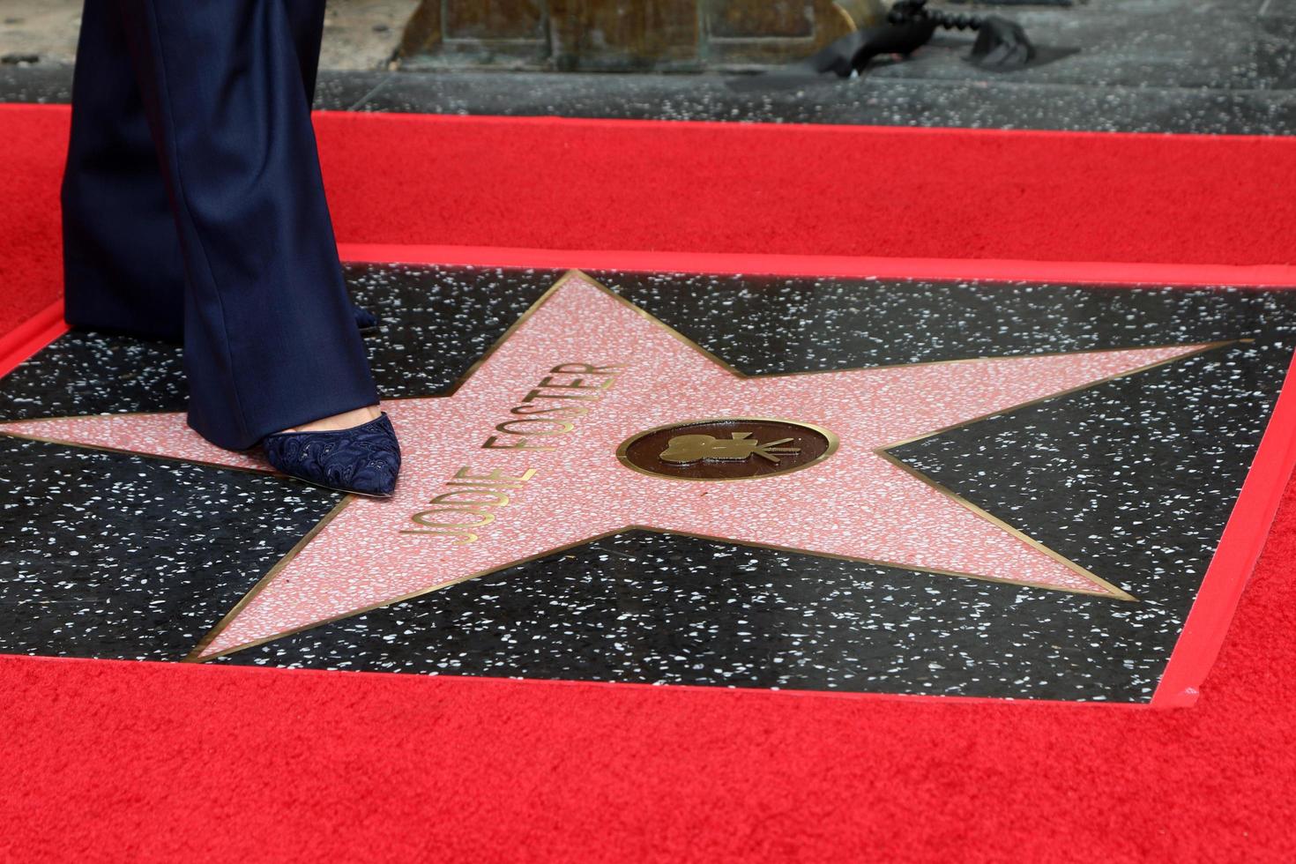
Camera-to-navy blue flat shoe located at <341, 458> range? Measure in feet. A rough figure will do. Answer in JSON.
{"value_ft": 5}
